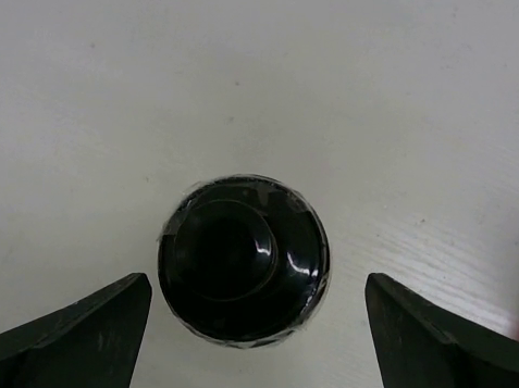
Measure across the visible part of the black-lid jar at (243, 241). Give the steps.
True size ~ 5.6 cm
Endpoints: (243, 175), (243, 347)
Apparent size = 347 - 175 = 172 px
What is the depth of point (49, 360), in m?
0.08
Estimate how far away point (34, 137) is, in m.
0.26
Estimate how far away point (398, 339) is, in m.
0.11
